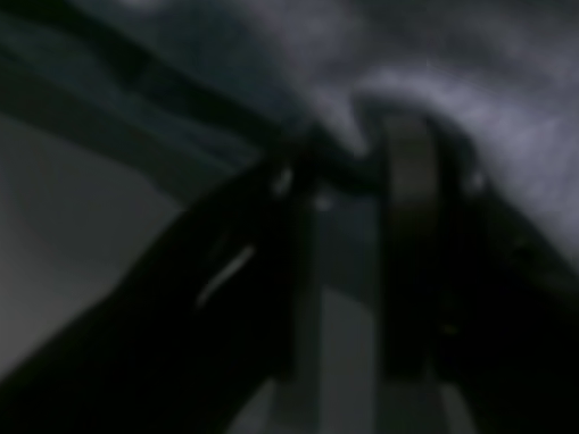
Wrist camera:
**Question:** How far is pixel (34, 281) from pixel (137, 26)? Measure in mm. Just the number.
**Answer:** 63

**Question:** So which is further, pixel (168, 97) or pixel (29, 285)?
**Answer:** pixel (29, 285)

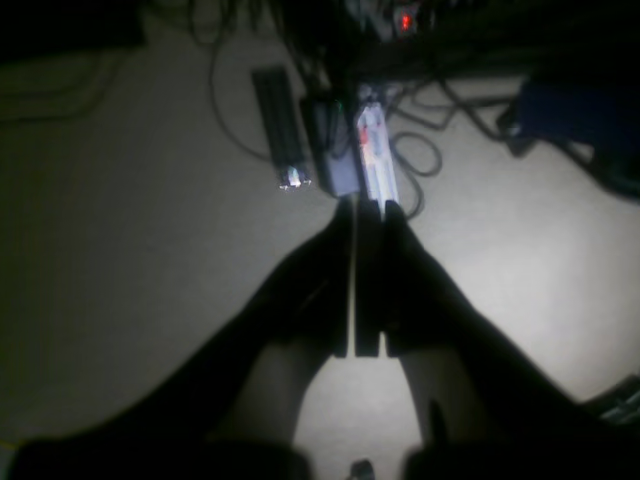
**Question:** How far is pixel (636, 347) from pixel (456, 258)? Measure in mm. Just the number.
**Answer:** 963

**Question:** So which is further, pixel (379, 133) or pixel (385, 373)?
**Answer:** pixel (385, 373)

